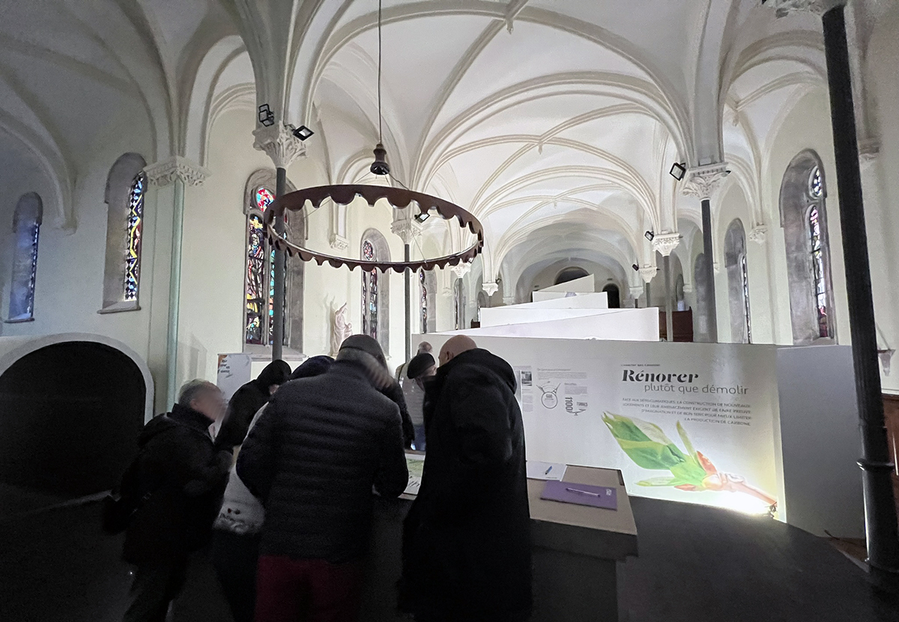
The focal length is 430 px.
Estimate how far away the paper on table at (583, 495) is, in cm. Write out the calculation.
Edges: (543, 489), (616, 499)
Physical size ≈ 35.3 cm
Size in the image = √((616 − 543)² + (499 − 489)²) = 74 px
Distance = focal length × physical size / size in the image = 430 × 35.3 / 74 = 205.1 cm
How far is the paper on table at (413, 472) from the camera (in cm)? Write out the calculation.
Edges: (415, 455), (412, 495)
Physical size ≈ 22.9 cm
Size in the image = √((415 − 412)² + (495 − 455)²) = 40 px
Distance = focal length × physical size / size in the image = 430 × 22.9 / 40 = 246.2 cm
